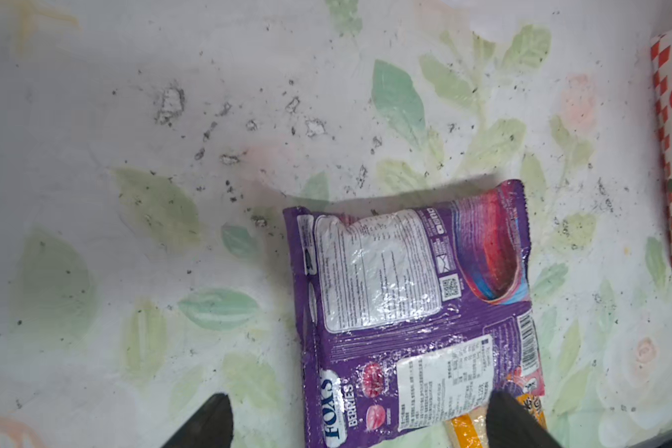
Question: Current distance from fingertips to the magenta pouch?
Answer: 81 millimeters

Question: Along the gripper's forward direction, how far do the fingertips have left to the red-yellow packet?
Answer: 72 millimeters

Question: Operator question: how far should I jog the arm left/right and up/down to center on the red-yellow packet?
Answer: Right 64 millimeters, down 115 millimeters

